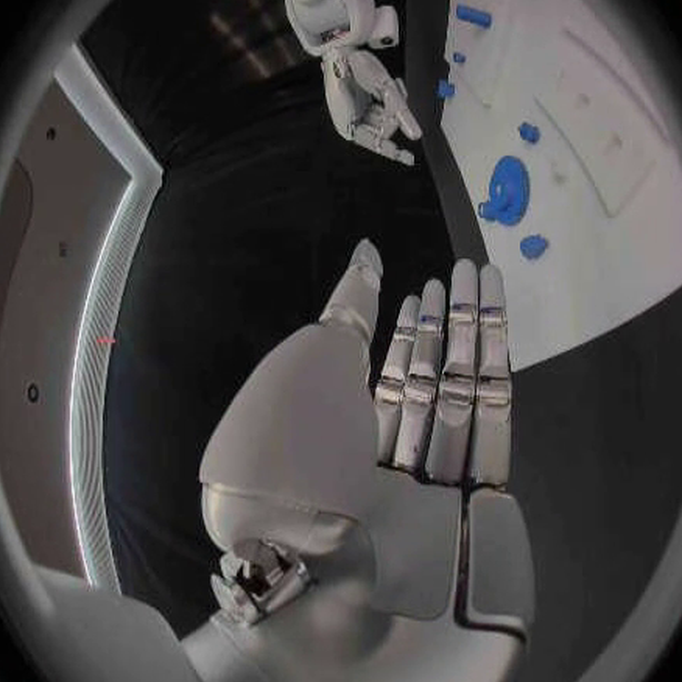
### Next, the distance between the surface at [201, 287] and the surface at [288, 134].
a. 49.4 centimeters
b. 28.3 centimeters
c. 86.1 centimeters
c. 86.1 centimeters

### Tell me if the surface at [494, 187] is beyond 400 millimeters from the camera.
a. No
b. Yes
a. No

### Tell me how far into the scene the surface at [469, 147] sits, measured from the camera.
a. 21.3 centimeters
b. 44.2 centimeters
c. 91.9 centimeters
a. 21.3 centimeters

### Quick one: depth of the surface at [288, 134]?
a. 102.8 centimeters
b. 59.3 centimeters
a. 102.8 centimeters

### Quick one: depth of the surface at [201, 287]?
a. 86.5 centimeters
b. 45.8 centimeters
a. 86.5 centimeters

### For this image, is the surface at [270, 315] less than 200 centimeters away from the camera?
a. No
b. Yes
b. Yes

